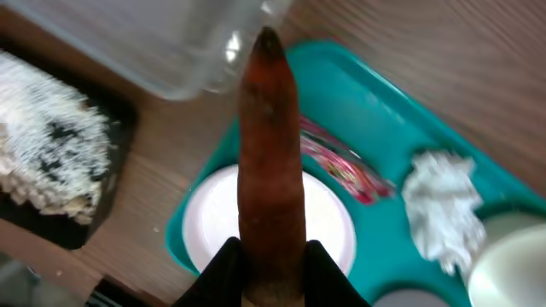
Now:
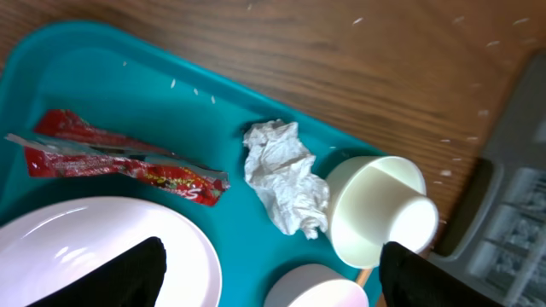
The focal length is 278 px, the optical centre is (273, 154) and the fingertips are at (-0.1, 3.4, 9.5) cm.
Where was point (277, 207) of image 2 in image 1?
[424, 229]
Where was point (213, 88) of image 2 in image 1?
[402, 107]
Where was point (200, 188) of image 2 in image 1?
[362, 187]
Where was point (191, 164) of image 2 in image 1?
[368, 168]
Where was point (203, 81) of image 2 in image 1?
[396, 101]
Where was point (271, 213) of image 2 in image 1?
[415, 231]
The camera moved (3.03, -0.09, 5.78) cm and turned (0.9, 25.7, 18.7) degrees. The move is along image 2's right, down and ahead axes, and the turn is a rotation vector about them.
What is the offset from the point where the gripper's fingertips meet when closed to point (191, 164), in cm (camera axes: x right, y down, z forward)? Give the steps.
Same point in image 1: (368, 168)
Lens distortion: small
Without the rotation = (368, 168) rotated by (-0.9, -25.7, -18.7) degrees = (242, 162)
Parallax in x = 242 - 191 = 51 px
Pixels from centre = 242 - 273 = -31 px
Depth = (focal length * move right - pixels from centre * move ahead) / parallax = (278 * 3.03 - (-31) * 5.78) / 51 = (842.34 - (-179.18)) / 51 = 1021.52 / 51 = 20.0 cm
Right of the camera = (x - centre x) * depth / focal length = (191 - 273) * 20.0 / 278 = -5.9 cm
Down from the camera = (y - centre y) * depth / focal length = (164 - 154) * 20.0 / 278 = 0.7 cm
Offset = (right, down, depth) - fingertips = (-5.9, 0.7, 20.0) - (-0.1, 3.4, 9.5) = (-5.8, -2.7, 10.5) cm
Between the fingers? no
